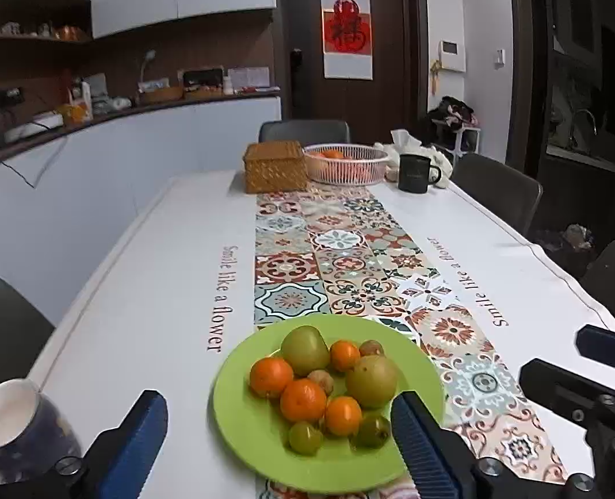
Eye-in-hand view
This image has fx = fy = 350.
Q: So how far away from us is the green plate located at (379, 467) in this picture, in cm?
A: approx. 23.5 cm
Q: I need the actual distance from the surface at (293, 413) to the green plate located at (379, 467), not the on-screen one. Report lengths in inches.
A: approx. 3.4 in
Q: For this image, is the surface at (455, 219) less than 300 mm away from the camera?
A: no
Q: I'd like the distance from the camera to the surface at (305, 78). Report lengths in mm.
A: approx. 2166 mm
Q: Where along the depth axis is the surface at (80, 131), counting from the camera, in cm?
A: approx. 123.4 cm
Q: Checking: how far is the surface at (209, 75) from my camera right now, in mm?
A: approx. 1859 mm
